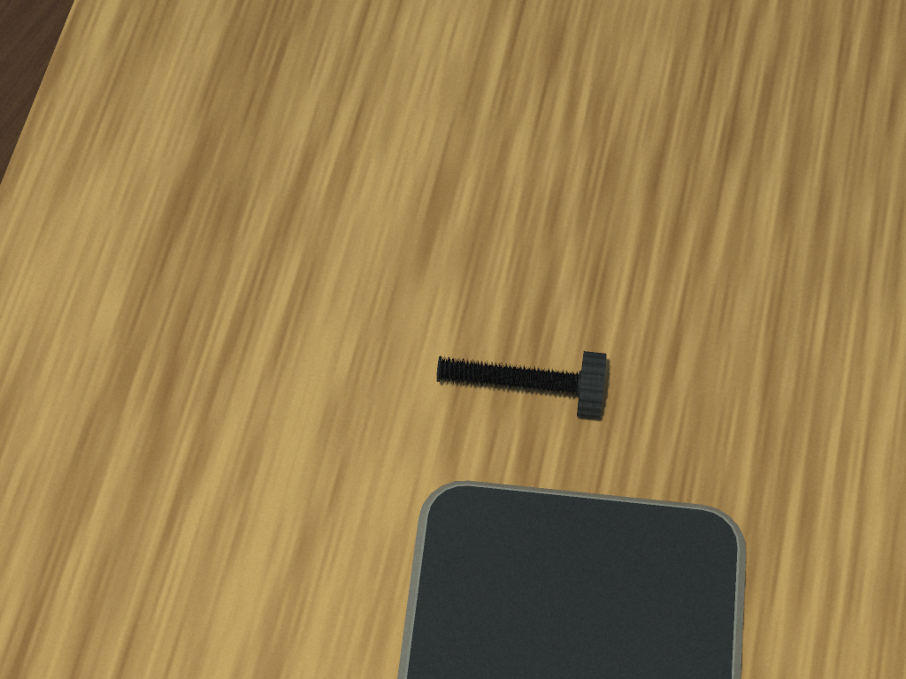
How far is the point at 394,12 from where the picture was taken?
0.48 m

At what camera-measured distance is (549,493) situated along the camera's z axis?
41.0 cm

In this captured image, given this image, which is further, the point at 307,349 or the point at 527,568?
the point at 307,349

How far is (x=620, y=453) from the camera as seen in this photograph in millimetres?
424

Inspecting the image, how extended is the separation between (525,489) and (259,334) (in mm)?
72

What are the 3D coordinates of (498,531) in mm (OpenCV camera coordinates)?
(9, 40, 406)

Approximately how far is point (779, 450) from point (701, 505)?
0.03m

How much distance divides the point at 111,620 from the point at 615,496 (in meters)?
0.11

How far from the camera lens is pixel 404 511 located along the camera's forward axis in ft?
1.37

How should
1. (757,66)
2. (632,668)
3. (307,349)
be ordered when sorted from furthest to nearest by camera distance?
1. (757,66)
2. (307,349)
3. (632,668)

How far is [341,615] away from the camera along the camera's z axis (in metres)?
0.41

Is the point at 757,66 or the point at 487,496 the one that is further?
the point at 757,66

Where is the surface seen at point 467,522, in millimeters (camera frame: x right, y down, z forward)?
(3, 38, 407)

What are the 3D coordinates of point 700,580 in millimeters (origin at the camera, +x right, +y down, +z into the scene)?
(51, 49, 400)

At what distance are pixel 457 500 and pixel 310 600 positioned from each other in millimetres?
37

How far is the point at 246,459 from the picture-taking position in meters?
0.42

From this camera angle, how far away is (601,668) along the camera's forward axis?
0.39m

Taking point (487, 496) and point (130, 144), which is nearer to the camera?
point (487, 496)

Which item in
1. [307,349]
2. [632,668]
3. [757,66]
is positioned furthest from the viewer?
[757,66]

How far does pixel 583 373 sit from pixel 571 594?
49mm

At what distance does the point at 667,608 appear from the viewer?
0.40 m

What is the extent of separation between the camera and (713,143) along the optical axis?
0.46 metres

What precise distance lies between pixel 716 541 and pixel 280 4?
0.580 ft
